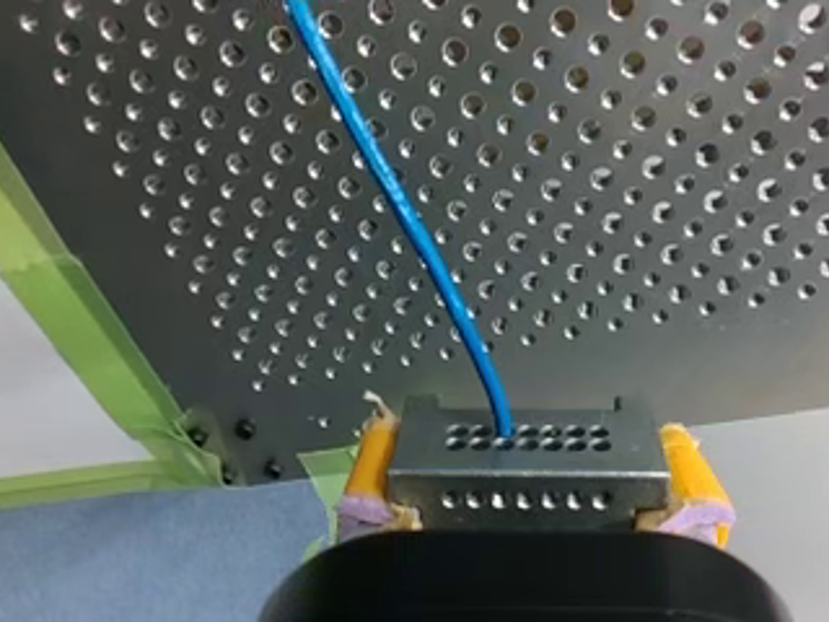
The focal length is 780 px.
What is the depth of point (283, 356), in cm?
37.5
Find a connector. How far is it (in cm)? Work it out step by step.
Position in the image: (524, 491)
Edges: (392, 462), (667, 466)
Span in pixels = √((667 - 392)² + (466 - 462)²) = 275 px
True span ≈ 4.0 cm
Distance from the camera = focal length × true span / span in pixels = 780 × 4.0 / 275 = 11.3 cm
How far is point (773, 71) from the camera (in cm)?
27.2
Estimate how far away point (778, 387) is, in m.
0.357
